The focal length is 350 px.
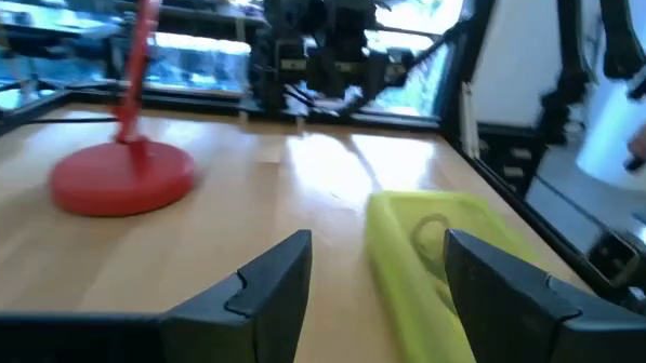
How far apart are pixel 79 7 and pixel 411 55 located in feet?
9.849

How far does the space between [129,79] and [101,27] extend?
1.868 metres

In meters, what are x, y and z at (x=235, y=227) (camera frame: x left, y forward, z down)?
(0.093, 0.377, 0.049)

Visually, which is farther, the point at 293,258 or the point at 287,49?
the point at 287,49

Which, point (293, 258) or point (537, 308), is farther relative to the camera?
point (293, 258)

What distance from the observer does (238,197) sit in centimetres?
43.1

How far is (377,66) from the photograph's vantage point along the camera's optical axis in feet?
1.464

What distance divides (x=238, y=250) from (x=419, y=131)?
516mm

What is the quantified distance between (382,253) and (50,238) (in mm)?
313

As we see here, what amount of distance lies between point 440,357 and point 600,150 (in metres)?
2.787

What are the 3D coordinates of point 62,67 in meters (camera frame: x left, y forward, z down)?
(1.782, 2.442, -0.781)

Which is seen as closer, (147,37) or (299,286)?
(299,286)

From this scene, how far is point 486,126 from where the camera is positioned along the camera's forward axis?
26.87 inches

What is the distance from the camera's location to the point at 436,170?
0.585 metres

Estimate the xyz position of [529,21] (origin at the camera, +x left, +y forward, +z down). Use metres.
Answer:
(-0.396, 0.654, -0.308)

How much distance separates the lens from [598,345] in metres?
0.047

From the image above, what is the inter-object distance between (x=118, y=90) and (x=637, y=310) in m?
0.827

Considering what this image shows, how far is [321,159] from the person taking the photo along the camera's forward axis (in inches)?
22.15

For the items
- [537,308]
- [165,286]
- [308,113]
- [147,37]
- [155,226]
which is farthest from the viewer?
[308,113]

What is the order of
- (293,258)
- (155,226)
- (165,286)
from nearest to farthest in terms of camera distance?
(293,258), (165,286), (155,226)

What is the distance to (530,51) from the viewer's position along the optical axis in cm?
67.8

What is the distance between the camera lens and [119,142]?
39.0cm

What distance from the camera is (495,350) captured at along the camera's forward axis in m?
0.075
